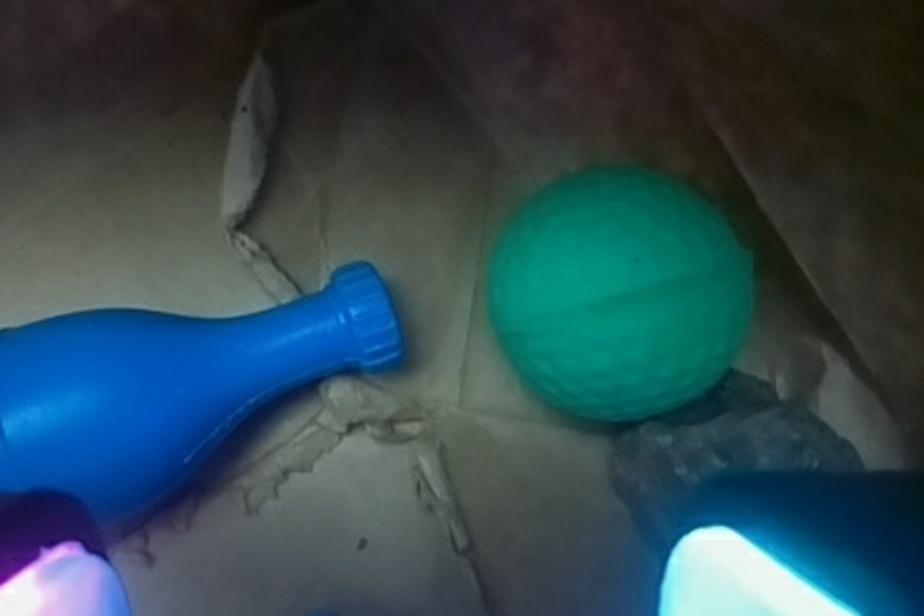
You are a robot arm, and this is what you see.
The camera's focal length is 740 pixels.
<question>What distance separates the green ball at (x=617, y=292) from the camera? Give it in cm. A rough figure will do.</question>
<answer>10 cm.</answer>
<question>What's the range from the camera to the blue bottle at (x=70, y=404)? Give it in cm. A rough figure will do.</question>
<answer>10 cm.</answer>
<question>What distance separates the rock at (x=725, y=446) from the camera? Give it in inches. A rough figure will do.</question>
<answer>4 in.</answer>
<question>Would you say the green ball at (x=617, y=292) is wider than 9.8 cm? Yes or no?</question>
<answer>No.</answer>
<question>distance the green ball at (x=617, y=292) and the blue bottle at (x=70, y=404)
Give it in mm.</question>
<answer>80 mm.</answer>
